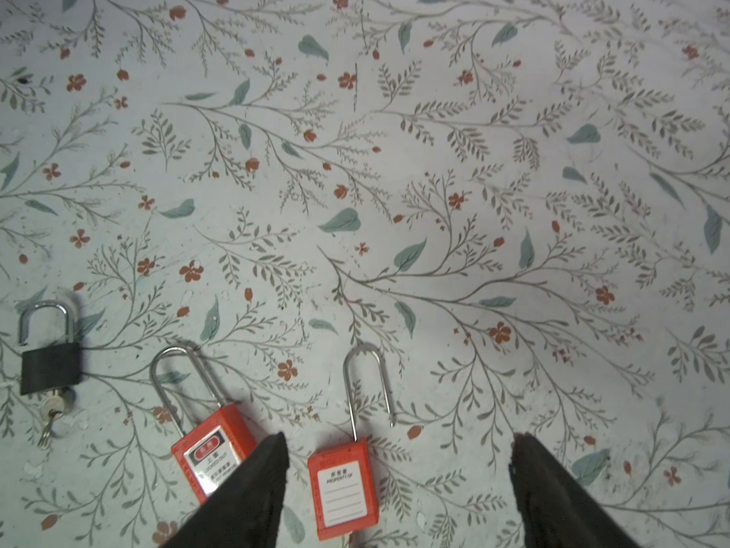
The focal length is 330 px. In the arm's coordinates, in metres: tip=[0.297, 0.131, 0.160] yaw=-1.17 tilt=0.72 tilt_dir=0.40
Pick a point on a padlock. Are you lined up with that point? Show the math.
Padlock: at (209, 451)
Spot straight below the gripper: (396, 395)
Error right in the picture ≈ -0.121 m
Error up in the picture ≈ -0.030 m
Picture right, in the arm's axes = (cos(yaw), sin(yaw)) = (cos(-1.17), sin(-1.17)) = (0.390, -0.921)
Picture up, in the arm's axes = (-sin(yaw), cos(yaw)) = (0.921, 0.390)
Move = error right * picture right + error up * picture up = -0.121 * (0.390, -0.921) + (-0.030) * (0.921, 0.390) = (-0.075, 0.100) m
Goal = tip + move = (0.297, 0.131) + (-0.075, 0.100) = (0.222, 0.231) m
Length of the move = sqrt((-0.075)^2 + 0.100^2) = 0.125 m
Lined up (within 0.02 m)? 0.125 >= 0.02, so no
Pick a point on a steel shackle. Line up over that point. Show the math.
Steel shackle: at (62, 306)
Spot straight below the gripper: (396, 395)
Error right in the picture ≈ -0.243 m
Error up in the picture ≈ 0.058 m
Picture right, in the arm's axes = (cos(yaw), sin(yaw)) = (cos(-1.17), sin(-1.17)) = (0.390, -0.921)
Picture up, in the arm's axes = (-sin(yaw), cos(yaw)) = (0.921, 0.390)
Move = error right * picture right + error up * picture up = -0.243 * (0.390, -0.921) + 0.058 * (0.921, 0.390) = (-0.041, 0.246) m
Goal = tip + move = (0.297, 0.131) + (-0.041, 0.246) = (0.256, 0.377) m
Length of the move = sqrt((-0.041)^2 + 0.246^2) = 0.249 m
Lined up already (within 0.02 m)? 0.249 >= 0.02, so no
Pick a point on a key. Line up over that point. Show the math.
Key: at (55, 405)
Spot straight below the gripper: (396, 395)
Error right in the picture ≈ -0.237 m
Error up in the picture ≈ -0.005 m
Picture right, in the arm's axes = (cos(yaw), sin(yaw)) = (cos(-1.17), sin(-1.17)) = (0.390, -0.921)
Picture up, in the arm's axes = (-sin(yaw), cos(yaw)) = (0.921, 0.390)
Move = error right * picture right + error up * picture up = -0.237 * (0.390, -0.921) + (-0.005) * (0.921, 0.390) = (-0.097, 0.216) m
Goal = tip + move = (0.297, 0.131) + (-0.097, 0.216) = (0.200, 0.347) m
Length of the move = sqrt((-0.097)^2 + 0.216^2) = 0.237 m
Lined up already (within 0.02 m)? 0.237 >= 0.02, so no
